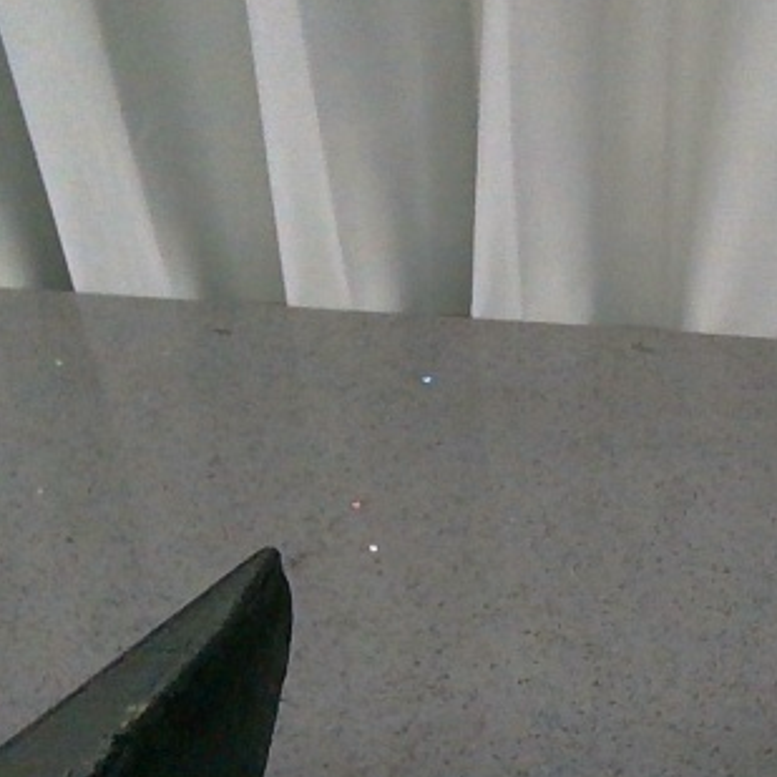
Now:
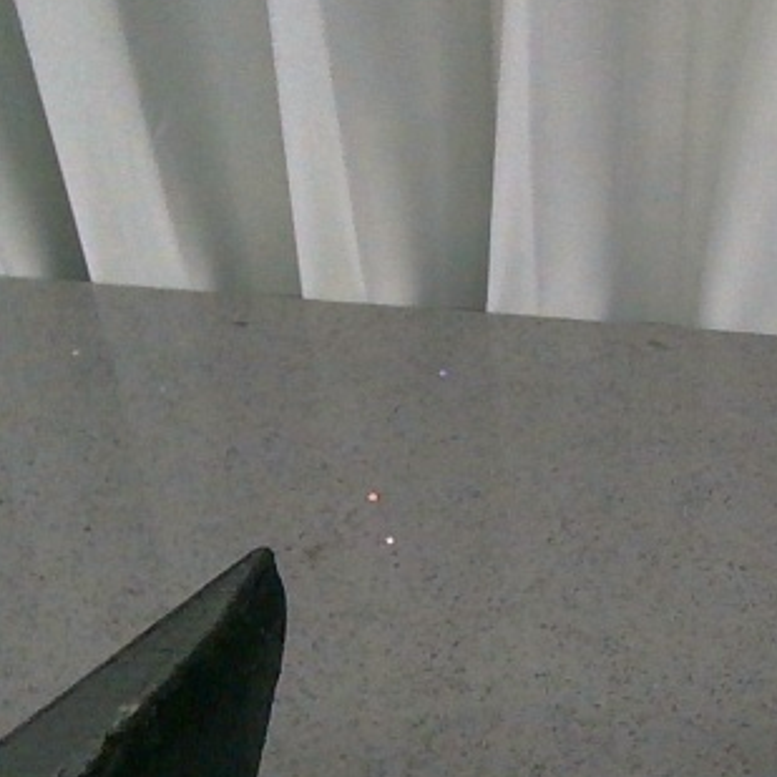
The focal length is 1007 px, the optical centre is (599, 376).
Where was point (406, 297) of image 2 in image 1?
[390, 304]
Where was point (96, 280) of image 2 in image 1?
[80, 290]
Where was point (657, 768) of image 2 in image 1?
[640, 773]
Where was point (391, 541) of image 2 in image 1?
[374, 549]
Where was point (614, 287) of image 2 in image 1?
[598, 291]
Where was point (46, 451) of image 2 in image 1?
[29, 462]
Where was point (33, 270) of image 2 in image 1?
[17, 281]
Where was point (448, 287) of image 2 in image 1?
[433, 293]
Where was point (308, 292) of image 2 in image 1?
[292, 300]
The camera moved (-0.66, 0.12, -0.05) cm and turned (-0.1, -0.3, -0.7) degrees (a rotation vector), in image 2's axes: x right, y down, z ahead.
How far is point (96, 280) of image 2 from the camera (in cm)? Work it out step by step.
Same point in image 1: (80, 290)
Lens distortion: small
With the camera's turn undone = (80, 290) rotated by (0.1, 0.3, 0.7) degrees = (88, 282)
Parallax in x = 88 - 96 = -8 px, too small to triangulate
Depth ≈ 74.6 cm
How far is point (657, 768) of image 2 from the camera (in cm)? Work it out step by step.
Same point in image 1: (640, 773)
Lens distortion: small
With the camera's turn undone = (640, 773) rotated by (0.1, 0.3, 0.7) degrees = (640, 772)
Parallax in x = 640 - 657 = -17 px
Pixels from centre = 640 - 599 = 41 px
Depth = (focal length × move right - pixels from centre × move ahead) / parallax = (1007 × (-0.66) - 41 × (-0.05)) / (-17) = (-664.62 - (-2.05)) / (-17) = -662.57 / (-17) = 39.0 cm
